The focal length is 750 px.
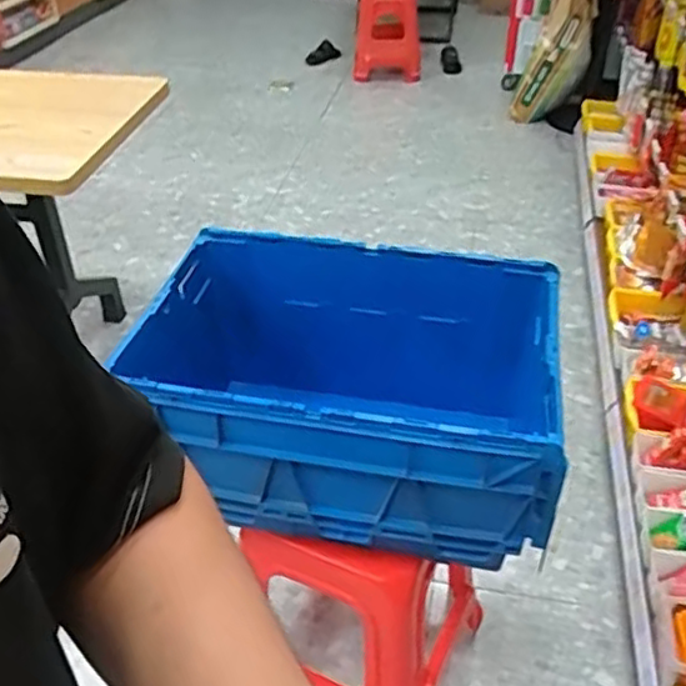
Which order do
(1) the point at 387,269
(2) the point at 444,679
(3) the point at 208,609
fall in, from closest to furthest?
(3) the point at 208,609
(1) the point at 387,269
(2) the point at 444,679

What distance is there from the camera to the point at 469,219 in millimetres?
2853

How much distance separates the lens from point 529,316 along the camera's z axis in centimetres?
118.2

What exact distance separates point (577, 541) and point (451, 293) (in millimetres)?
775

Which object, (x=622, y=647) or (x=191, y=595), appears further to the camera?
(x=622, y=647)

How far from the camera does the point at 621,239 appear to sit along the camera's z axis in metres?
2.355

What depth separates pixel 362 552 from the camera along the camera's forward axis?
1.081 metres

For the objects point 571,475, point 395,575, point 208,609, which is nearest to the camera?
point 208,609

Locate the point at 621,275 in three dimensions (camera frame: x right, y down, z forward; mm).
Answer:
(839, -203, 2253)

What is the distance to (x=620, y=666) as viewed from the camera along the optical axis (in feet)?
4.735

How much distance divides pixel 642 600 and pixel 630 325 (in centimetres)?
75.7

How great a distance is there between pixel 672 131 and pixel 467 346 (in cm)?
171.3

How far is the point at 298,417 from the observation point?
916 mm

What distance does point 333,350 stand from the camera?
1.319 meters

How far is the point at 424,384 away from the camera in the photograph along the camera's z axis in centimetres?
127.2

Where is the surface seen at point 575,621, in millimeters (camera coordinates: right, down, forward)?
(477, 572, 1532)

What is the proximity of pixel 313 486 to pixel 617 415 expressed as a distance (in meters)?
1.054

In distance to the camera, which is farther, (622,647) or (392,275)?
(622,647)

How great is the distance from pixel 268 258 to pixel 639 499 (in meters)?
0.903

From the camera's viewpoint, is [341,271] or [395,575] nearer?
[395,575]

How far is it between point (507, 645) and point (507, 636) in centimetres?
1.8

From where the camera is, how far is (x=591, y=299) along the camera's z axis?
7.478 ft

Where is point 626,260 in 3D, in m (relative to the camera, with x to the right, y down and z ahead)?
(0.840, -0.244, 2.217)
